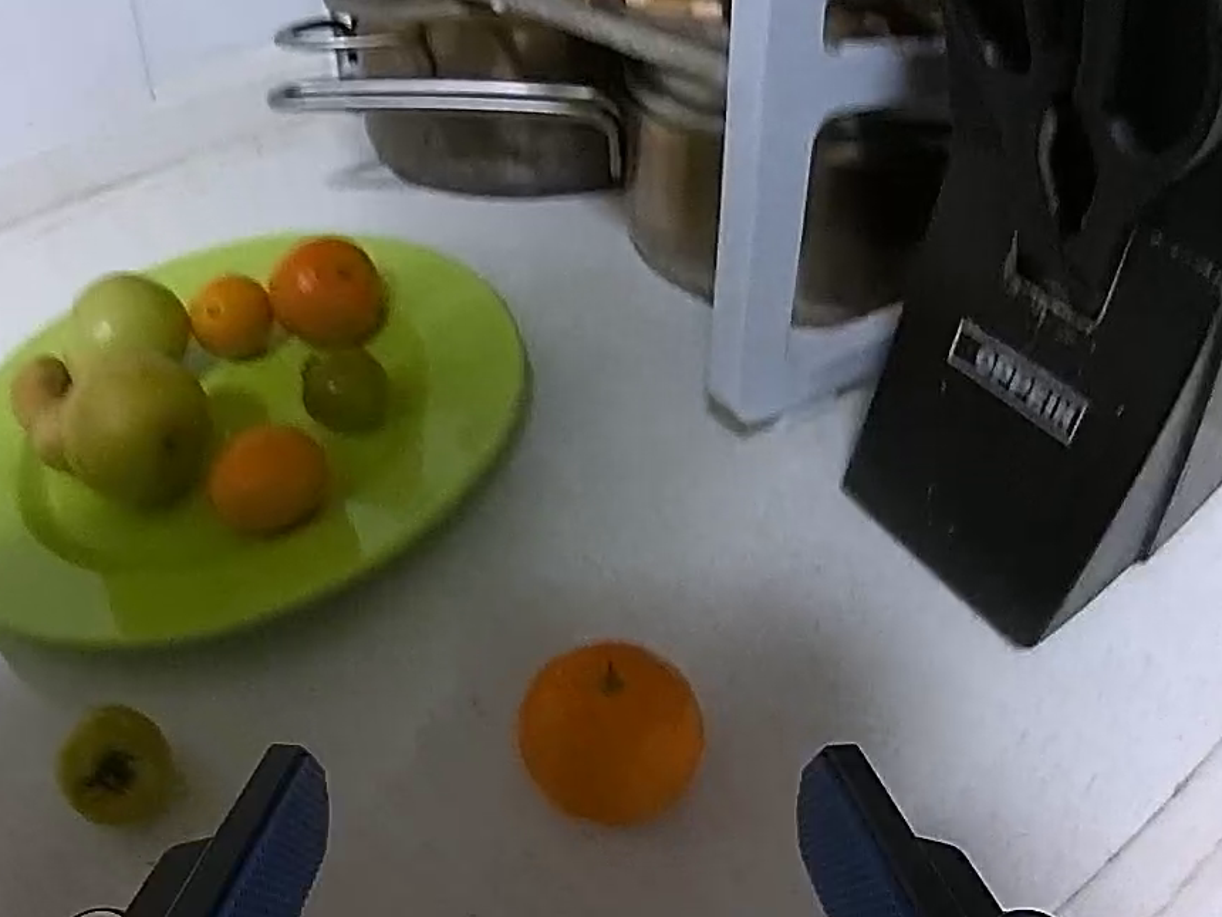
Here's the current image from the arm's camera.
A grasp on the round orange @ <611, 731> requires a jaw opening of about 4.0 centimetres.
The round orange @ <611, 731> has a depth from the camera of 17.7 centimetres.
